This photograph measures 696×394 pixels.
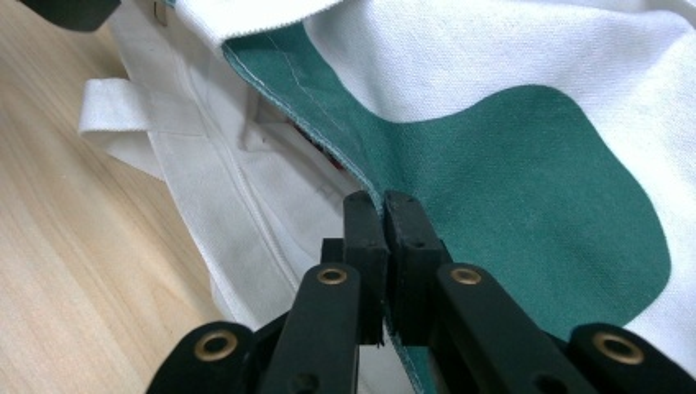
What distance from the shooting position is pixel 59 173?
170 mm

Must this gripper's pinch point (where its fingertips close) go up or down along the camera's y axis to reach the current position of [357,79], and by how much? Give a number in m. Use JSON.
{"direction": "up", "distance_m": 0.060}

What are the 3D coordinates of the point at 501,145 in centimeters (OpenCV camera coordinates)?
(7.5, -2.5, 17.3)

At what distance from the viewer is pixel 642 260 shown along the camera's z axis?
0.168 m

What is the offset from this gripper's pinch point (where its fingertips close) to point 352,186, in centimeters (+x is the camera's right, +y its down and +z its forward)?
(-0.6, -1.2, 6.1)

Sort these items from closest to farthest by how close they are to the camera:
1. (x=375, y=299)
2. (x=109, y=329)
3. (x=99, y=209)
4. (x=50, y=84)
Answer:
(x=375, y=299)
(x=109, y=329)
(x=99, y=209)
(x=50, y=84)

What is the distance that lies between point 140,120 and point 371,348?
0.139m

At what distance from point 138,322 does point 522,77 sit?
20.5 centimetres

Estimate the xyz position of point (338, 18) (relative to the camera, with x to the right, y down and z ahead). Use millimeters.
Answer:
(-3, -75, 151)

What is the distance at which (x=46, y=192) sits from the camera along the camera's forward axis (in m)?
0.165

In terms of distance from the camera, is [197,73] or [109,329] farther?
[197,73]

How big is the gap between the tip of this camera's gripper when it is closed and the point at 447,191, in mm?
67

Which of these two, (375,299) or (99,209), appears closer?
(375,299)

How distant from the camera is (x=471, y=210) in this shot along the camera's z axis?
169mm

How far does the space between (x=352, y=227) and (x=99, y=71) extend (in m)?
0.203

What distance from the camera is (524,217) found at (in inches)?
6.75

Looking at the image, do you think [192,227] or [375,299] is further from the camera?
[192,227]

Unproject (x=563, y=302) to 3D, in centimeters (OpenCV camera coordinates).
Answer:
(10.0, 4.9, 16.3)

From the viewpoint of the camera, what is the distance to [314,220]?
0.525 feet

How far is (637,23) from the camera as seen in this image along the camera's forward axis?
174mm

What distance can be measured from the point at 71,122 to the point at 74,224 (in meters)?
0.061

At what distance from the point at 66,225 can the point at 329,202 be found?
11.8 centimetres

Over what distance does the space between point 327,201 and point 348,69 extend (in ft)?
0.198

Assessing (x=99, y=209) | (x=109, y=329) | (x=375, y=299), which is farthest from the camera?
(x=99, y=209)

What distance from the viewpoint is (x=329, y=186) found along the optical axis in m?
0.167

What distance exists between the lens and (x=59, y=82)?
19.5 centimetres

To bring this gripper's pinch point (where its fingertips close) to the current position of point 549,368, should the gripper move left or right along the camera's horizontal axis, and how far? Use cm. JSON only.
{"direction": "right", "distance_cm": 1.9}
